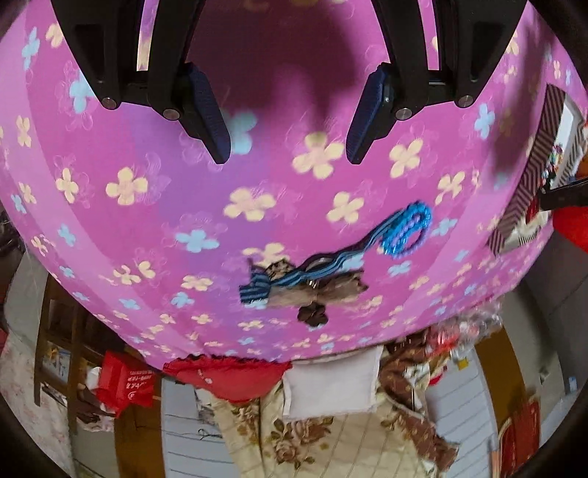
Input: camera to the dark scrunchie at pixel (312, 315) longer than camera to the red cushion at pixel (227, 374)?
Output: no
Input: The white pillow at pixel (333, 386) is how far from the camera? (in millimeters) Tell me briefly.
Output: Somewhere near 706 mm.
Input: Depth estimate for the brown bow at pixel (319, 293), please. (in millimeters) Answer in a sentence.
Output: I'd estimate 273 mm.
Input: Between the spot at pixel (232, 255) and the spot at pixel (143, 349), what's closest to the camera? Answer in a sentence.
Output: The spot at pixel (232, 255) is closer to the camera.
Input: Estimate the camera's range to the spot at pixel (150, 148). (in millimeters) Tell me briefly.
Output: 150 mm from the camera.
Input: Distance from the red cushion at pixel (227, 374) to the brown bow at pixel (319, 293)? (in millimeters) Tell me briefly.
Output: Around 485 mm, point to point.
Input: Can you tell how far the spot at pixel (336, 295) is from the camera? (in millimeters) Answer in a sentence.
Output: Its depth is about 267 mm.
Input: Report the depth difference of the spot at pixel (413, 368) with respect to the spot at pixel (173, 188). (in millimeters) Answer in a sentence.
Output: It's 536 mm farther away.
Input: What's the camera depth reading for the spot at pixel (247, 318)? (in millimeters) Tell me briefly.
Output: Around 355 mm.
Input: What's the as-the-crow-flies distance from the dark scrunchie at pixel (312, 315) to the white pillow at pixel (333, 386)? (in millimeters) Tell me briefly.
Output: Best guess: 683 mm.
